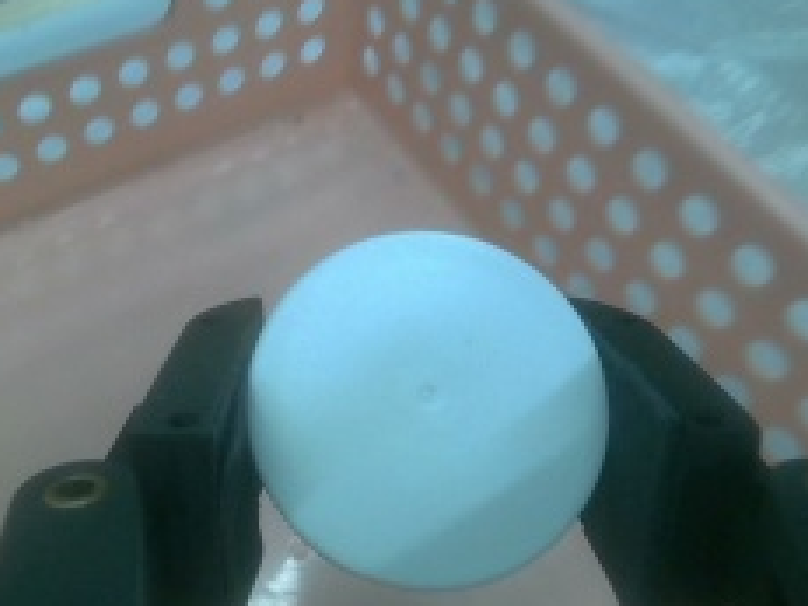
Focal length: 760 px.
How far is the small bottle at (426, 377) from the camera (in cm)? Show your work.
True size ≈ 3.8 cm
Edges: (426, 232), (426, 586)
Size in pixels = 586 - 232 = 354 px
Depth = focal length * true size / size in pixels = 760 * 3.8 / 354 = 8.2 cm
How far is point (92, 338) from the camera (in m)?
0.219
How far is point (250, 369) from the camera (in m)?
0.085
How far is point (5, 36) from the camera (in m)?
0.197
